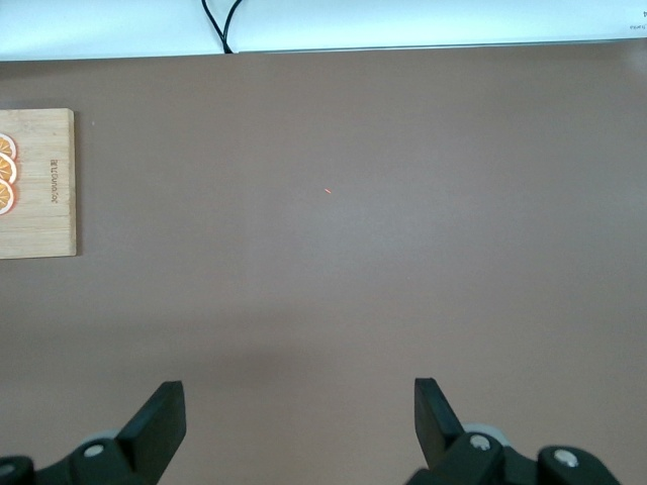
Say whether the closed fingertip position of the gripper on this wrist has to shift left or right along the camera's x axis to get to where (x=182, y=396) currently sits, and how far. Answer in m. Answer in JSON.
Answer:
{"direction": "left", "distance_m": 0.046}

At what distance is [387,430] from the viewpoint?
2.081ft

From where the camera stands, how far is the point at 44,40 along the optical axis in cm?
64.6

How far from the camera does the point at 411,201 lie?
0.653 meters

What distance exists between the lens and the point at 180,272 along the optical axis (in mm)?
638

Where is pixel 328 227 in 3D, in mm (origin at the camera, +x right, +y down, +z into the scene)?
(3, -27, 648)

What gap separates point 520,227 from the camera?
2.149 ft

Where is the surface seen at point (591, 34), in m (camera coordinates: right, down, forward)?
(0.458, -0.361, 0.669)

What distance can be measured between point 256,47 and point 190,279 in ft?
1.322

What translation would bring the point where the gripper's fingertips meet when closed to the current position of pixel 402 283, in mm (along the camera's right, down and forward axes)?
(137, 5, 483)

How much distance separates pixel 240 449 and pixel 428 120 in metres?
0.624

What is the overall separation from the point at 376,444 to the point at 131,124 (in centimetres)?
66.3

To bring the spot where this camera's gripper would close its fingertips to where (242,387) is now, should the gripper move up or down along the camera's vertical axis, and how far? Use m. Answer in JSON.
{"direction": "down", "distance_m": 0.173}

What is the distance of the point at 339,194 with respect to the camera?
65.0 centimetres

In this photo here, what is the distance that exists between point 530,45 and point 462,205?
305 millimetres

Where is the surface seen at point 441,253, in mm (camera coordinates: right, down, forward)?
(191, 15, 650)

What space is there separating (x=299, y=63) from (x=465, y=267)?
442mm

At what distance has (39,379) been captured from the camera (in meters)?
0.625

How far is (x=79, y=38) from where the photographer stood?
64.7 cm

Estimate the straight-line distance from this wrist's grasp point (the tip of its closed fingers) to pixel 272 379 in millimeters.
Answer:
503

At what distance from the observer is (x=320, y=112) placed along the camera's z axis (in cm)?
65.6

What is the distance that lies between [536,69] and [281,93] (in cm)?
44.0
